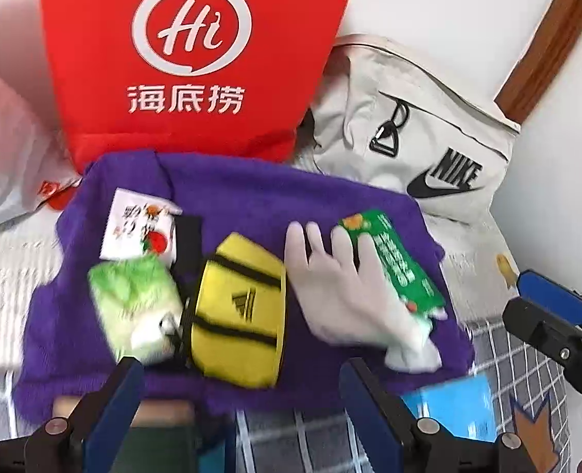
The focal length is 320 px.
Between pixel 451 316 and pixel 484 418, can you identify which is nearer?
pixel 484 418

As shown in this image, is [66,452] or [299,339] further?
[299,339]

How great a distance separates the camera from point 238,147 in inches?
11.59

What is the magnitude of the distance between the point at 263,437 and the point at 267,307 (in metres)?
0.095

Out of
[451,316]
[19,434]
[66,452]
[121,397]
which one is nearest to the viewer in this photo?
[66,452]

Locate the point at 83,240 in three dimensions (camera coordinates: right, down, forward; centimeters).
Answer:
(-15.2, -0.1, 19.8)

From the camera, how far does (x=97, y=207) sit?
22.0 centimetres

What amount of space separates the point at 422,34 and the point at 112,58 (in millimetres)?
414

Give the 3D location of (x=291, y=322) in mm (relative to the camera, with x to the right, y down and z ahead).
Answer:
(1, 68, 246)

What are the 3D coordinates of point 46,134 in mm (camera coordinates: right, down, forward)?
(-223, -108, 222)

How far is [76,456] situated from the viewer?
47 millimetres

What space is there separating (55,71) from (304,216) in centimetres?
26.6

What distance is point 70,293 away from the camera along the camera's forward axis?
169 millimetres

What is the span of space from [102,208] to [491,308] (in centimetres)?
45.3

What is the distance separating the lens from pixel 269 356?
0.643ft

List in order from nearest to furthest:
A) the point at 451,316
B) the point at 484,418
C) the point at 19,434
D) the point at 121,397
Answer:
the point at 121,397 → the point at 19,434 → the point at 484,418 → the point at 451,316

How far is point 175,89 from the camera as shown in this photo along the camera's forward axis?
8.89 inches

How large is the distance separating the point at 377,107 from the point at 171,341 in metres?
0.294

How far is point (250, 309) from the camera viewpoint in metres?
0.216

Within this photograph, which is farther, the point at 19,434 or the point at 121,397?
the point at 19,434

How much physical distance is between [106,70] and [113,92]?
0.073 ft

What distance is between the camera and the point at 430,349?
0.223 meters

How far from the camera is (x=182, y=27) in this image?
0.183 meters
